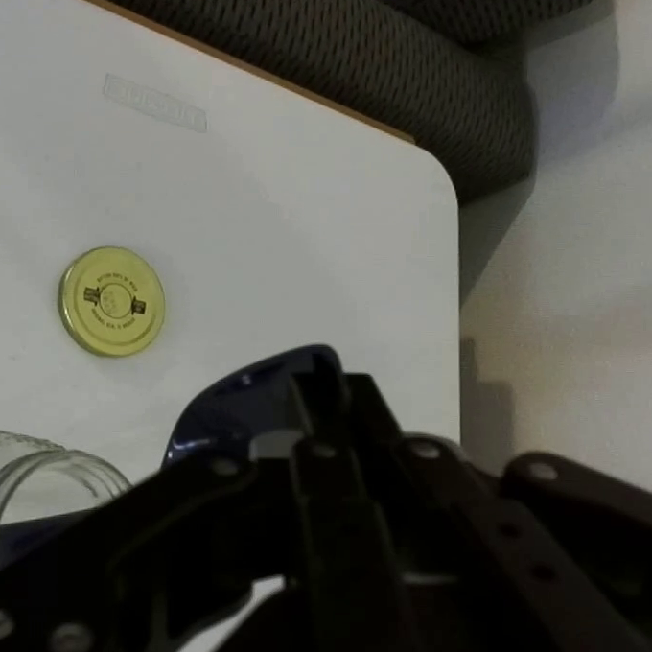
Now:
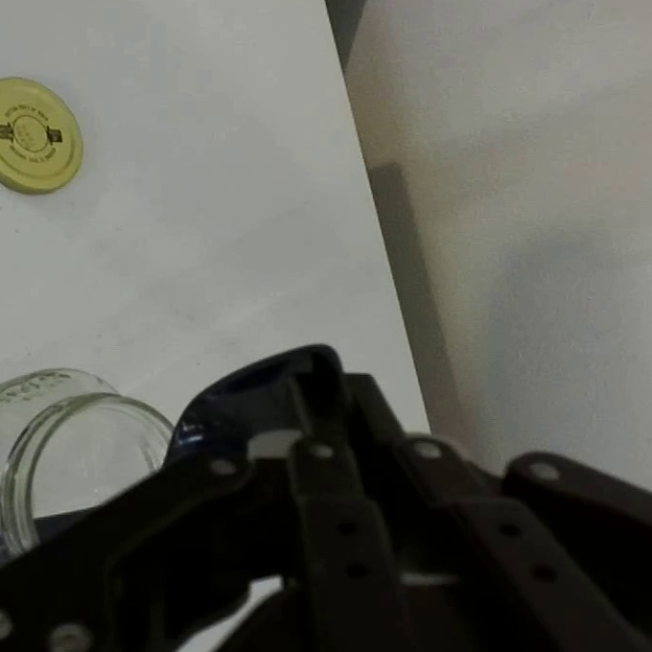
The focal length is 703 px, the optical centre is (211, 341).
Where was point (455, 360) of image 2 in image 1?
hidden
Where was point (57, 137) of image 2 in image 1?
[140, 308]
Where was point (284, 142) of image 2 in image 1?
[373, 351]
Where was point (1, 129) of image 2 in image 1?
[88, 292]
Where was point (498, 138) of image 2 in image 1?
[617, 392]
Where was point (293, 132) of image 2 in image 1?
[386, 344]
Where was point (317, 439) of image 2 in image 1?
on the gripper
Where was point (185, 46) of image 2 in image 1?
[296, 243]
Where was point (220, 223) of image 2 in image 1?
hidden
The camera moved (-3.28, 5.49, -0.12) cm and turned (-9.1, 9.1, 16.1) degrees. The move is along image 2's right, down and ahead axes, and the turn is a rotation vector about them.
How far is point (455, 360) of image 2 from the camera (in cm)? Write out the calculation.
Same point in image 1: hidden, so can't triangulate
Depth by eye ~ 82.2 cm
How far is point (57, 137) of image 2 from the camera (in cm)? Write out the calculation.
Same point in image 1: (140, 308)
Lens distortion: small
Corrected for the turn = (140, 308) rotated by (9.1, -9.1, -16.1) degrees = (0, 231)
Parallax in y = 231 - 137 = 94 px
Pixels from centre = 231 - 341 = -110 px
Depth = (focal length * move down - pixels from centre * move ahead) / parallax = (703 * 5.49 - (-110) * (-0.12)) / 94 = (3859.47 - 13.2) / 94 = 3846.27 / 94 = 40.9 cm
